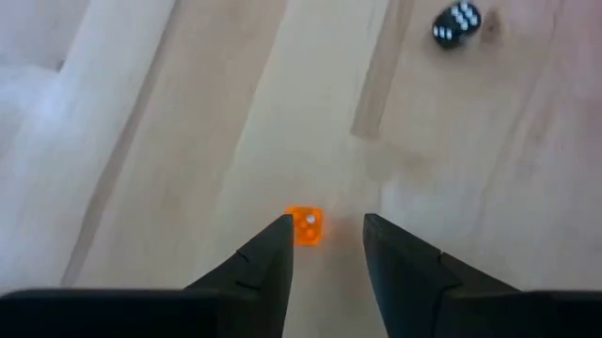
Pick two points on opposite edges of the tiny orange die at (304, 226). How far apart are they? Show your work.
True span ≈ 1.5 cm
Opposite edges: (304, 206), (304, 246)
Span in the image = 246 − 206 = 40 px
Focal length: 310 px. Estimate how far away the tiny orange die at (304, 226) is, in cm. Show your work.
Depth = focal length × true span ÷ span in the image = 310 × 1.5 ÷ 40 = 11.6 cm
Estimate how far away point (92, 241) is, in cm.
12.3
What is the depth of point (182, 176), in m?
0.13
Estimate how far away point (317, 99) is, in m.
0.13
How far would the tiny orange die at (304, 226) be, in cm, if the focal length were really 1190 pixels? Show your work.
Depth = focal length × true span ÷ span in the image = 1190 × 1.5 ÷ 40 = 44.6 cm
